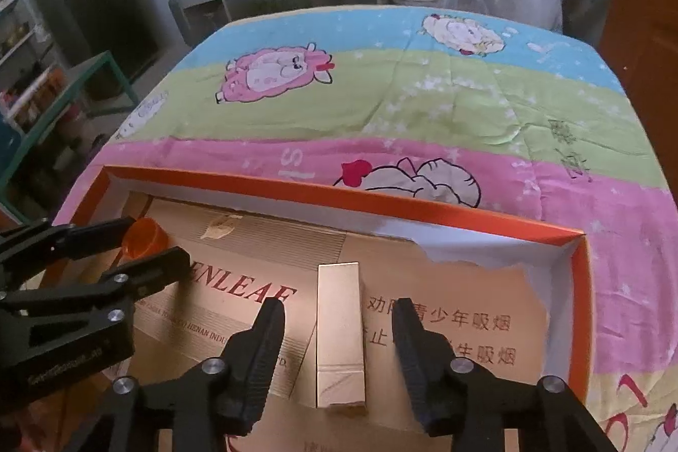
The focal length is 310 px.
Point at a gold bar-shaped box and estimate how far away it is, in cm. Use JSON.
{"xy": [339, 347], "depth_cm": 11.1}
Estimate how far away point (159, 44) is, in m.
2.074
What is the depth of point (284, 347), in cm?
13.0
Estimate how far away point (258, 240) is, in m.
0.162
